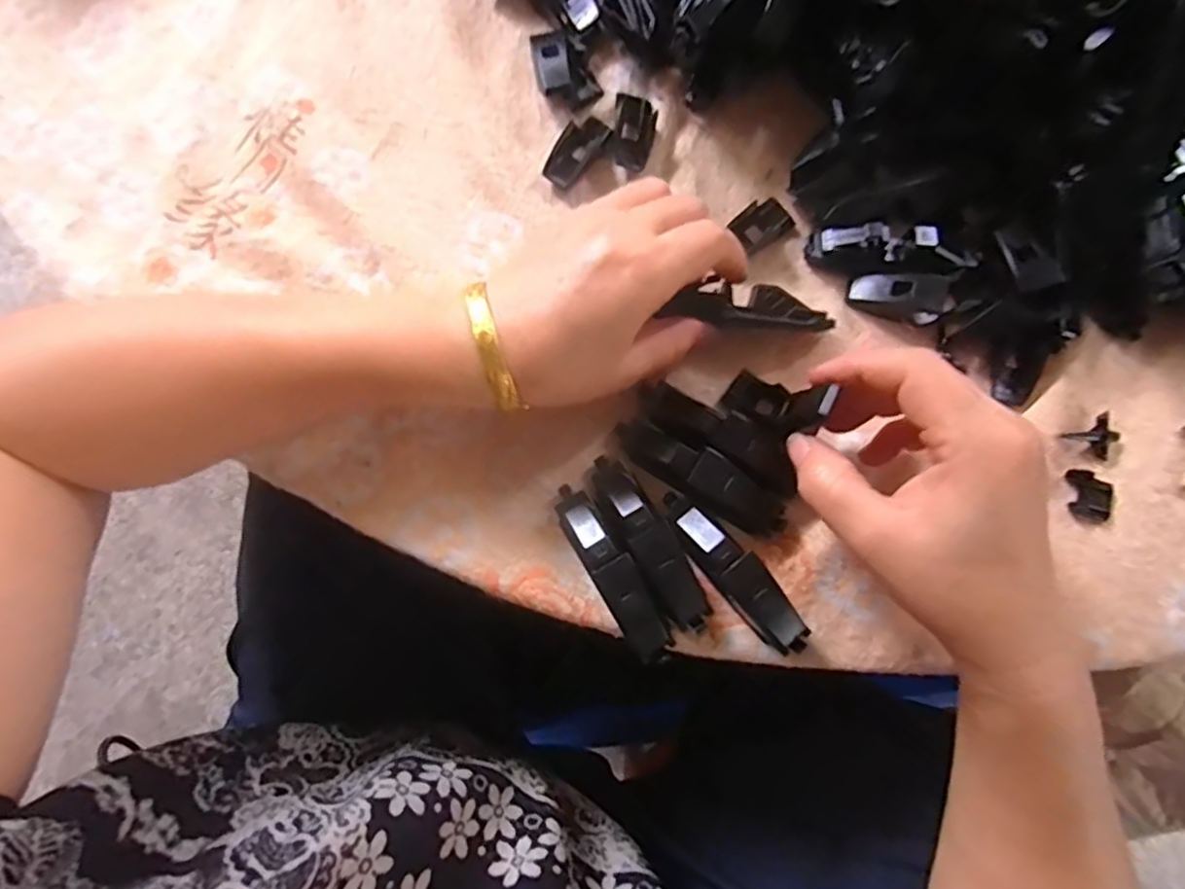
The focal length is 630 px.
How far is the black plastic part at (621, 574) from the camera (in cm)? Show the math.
Endpoints: (563, 485), (662, 657)
Physical size ~ 8.3 cm
Apparent size = sqrt((662 - 563)**2 + (657 - 485)**2) = 198 px
Depth = focal length * physical size / apparent size = 630 * 8.3 / 198 = 26.4 cm
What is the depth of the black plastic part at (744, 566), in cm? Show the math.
Endpoints: (667, 494), (804, 648)
Physical size ~ 8.6 cm
Apparent size = sqrt((804 - 667)**2 + (648 - 494)**2) = 206 px
Depth = focal length * physical size / apparent size = 630 * 8.6 / 206 = 26.3 cm
